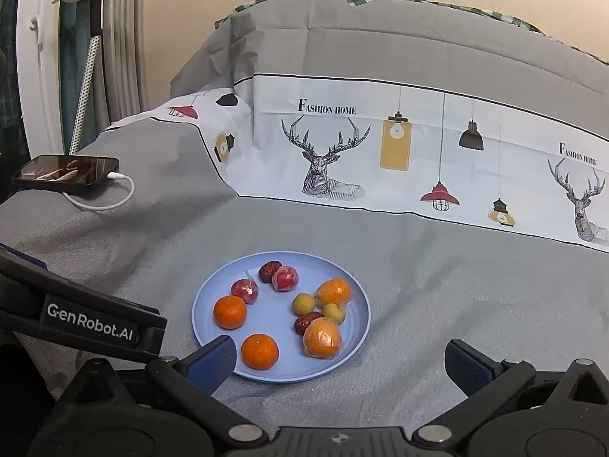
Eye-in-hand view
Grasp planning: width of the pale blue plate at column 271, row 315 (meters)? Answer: 0.201
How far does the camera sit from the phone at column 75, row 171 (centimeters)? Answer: 28.6
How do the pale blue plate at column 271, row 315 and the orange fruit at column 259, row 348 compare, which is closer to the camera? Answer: orange fruit
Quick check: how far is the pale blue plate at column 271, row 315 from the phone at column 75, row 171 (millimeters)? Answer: 316
